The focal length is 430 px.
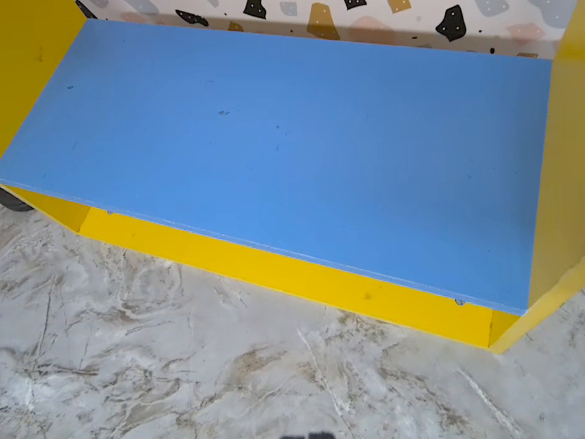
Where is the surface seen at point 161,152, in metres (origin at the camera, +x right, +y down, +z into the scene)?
(-0.119, -0.057, 0.393)

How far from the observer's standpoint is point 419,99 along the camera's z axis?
0.35 meters

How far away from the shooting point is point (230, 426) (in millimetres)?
423

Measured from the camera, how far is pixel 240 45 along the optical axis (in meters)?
0.42

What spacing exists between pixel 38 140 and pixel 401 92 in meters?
0.36

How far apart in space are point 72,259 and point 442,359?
1.478 feet

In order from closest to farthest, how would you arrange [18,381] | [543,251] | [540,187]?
[543,251], [540,187], [18,381]

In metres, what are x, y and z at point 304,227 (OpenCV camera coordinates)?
(0.009, 0.005, 0.331)

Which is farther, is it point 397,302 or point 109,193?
point 397,302

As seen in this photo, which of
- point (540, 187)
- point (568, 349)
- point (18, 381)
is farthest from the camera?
point (18, 381)

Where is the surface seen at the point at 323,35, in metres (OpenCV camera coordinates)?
(0.039, -0.213, 0.524)

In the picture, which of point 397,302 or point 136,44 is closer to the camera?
point 397,302

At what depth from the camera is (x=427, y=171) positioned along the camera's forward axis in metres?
0.32

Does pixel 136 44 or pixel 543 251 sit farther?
pixel 136 44

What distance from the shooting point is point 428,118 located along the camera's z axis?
341mm

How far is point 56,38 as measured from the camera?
1.533 feet

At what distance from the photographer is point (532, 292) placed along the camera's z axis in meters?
0.27

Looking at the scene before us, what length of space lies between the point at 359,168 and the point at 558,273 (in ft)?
0.52

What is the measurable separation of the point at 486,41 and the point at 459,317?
0.926 ft

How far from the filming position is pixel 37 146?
1.415 feet

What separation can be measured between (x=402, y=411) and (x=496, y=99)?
0.881 ft

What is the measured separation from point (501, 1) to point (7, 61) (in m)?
0.49

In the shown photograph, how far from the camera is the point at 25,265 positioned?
1.836ft
